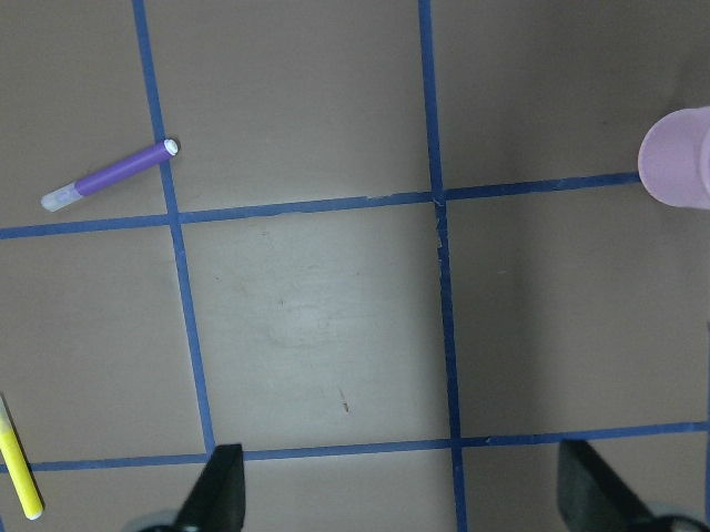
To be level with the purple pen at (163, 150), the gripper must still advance 299mm.
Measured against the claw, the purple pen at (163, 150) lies left.
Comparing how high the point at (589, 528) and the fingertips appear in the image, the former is lower.
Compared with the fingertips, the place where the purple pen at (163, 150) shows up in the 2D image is higher.
